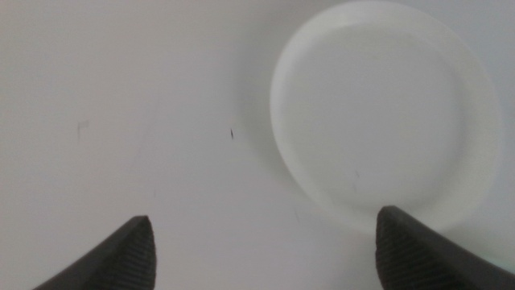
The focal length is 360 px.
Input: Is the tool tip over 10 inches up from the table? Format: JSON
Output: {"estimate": false}
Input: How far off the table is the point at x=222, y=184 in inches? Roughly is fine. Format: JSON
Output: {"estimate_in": 0}
